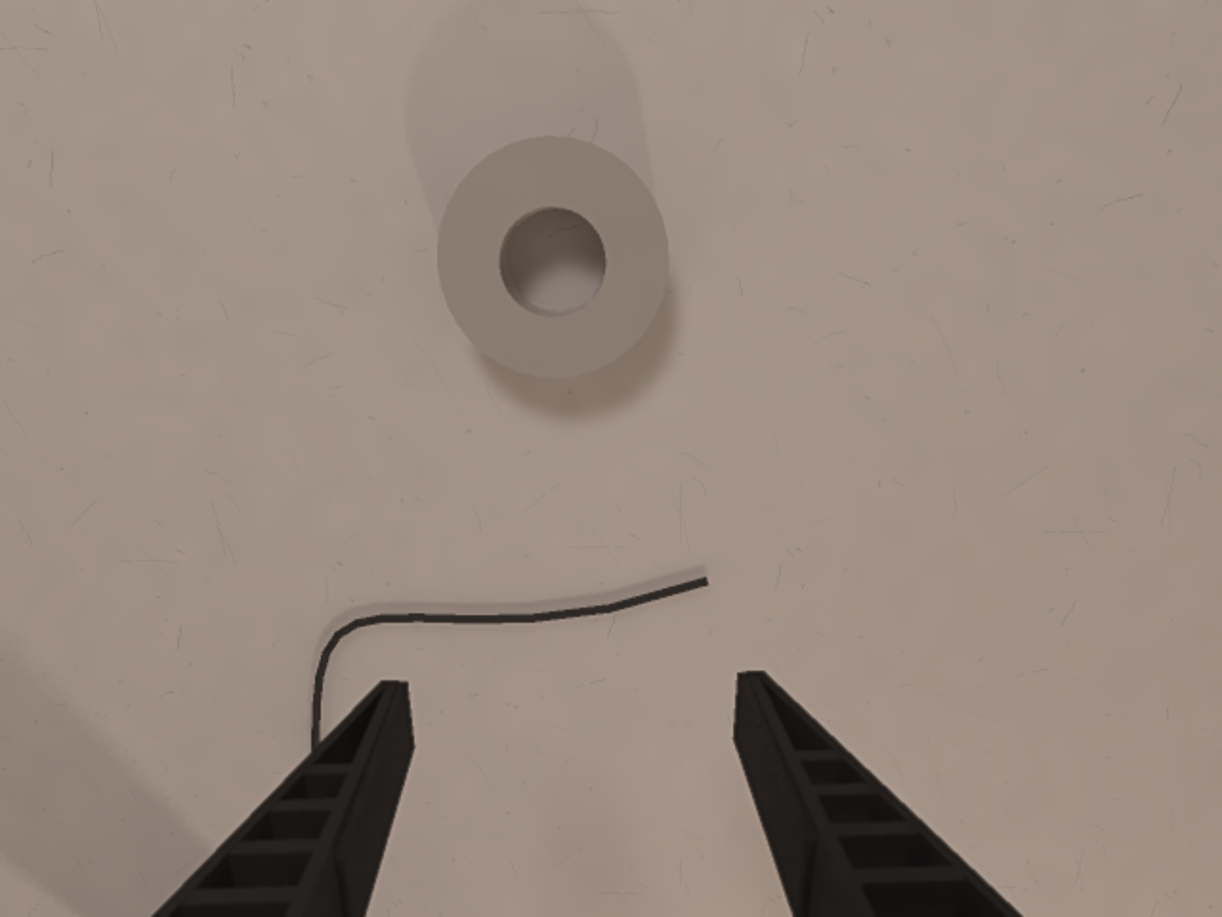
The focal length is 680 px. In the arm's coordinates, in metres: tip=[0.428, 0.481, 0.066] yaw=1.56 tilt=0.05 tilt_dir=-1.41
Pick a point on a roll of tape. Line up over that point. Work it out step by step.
Roll of tape: pixel (489, 277)
Going straight down, the gripper lands at: (585, 492)
Gap right in the picture ≈ -0.028 m
Gap up in the picture ≈ 0.077 m
Picture right, in the arm's axes = (cos(yaw), sin(yaw)) = (cos(1.56), sin(1.56)) = (0.011, 1.000)
Picture up, in the arm's axes = (-sin(yaw), cos(yaw)) = (-1.000, 0.011)
Move = gap right * picture right + gap up * picture up = -0.028 * (0.011, 1.000) + 0.077 * (-1.000, 0.011) = (-0.077, -0.027) m
New position = tip + move = (0.428, 0.481) + (-0.077, -0.027) = (0.351, 0.454) m
Length of the move = sqrt((-0.077)^2 + (-0.027)^2) = 0.082 m
Lined up before the move (within 0.02 m)? 0.082 >= 0.02, so no
